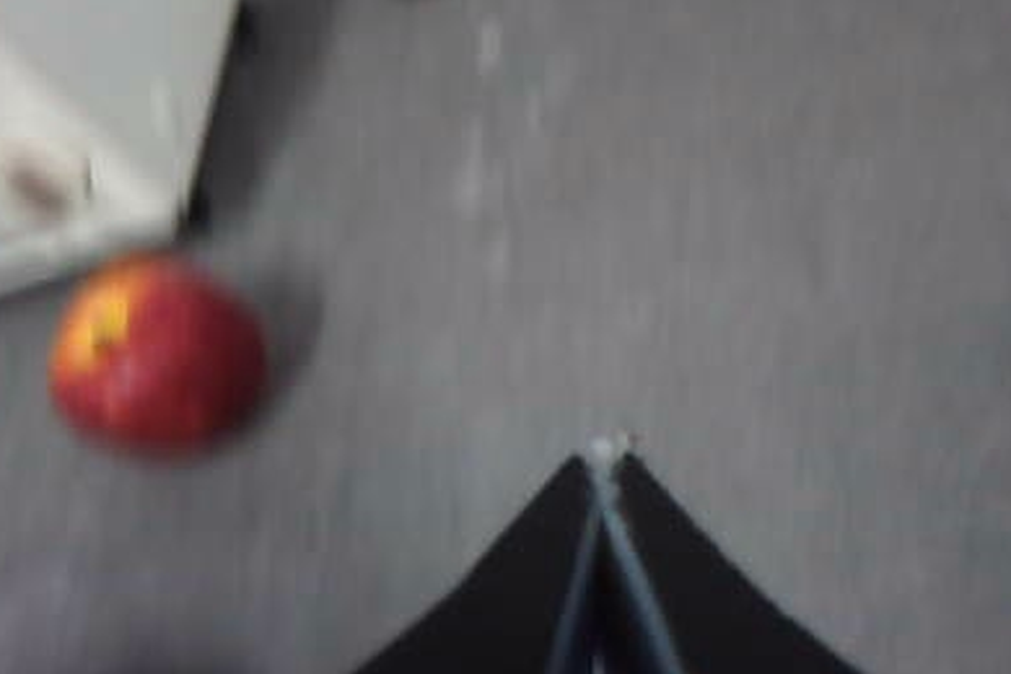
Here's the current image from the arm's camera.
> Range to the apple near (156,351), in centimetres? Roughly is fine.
42
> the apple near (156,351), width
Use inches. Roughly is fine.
3
